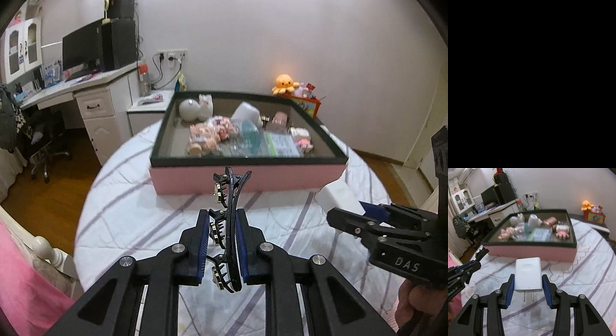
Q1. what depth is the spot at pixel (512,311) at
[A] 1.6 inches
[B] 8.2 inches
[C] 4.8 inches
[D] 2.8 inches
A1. C

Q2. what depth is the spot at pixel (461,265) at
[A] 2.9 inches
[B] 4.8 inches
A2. B

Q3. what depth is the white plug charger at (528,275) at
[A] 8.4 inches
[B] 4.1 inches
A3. B

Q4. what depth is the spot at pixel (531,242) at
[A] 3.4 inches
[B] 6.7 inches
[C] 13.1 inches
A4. B

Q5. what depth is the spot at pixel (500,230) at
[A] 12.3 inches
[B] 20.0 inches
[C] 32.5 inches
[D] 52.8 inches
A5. A

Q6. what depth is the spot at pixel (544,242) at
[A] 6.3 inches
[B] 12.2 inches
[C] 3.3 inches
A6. A

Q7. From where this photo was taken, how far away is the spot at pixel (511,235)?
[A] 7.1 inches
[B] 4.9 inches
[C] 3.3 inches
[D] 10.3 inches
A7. D

